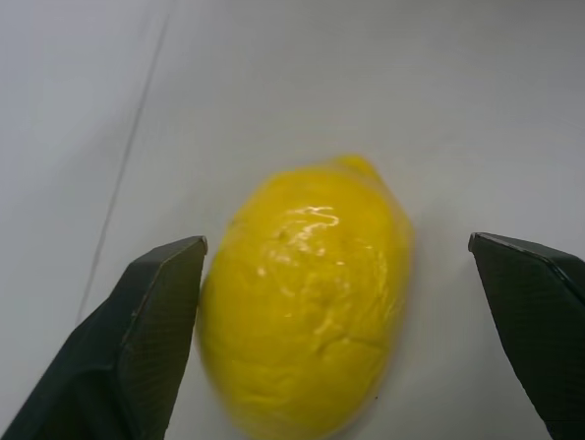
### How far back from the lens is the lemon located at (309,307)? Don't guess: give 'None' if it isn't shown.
~7.5 cm

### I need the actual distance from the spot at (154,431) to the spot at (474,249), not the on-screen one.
~7.6 cm

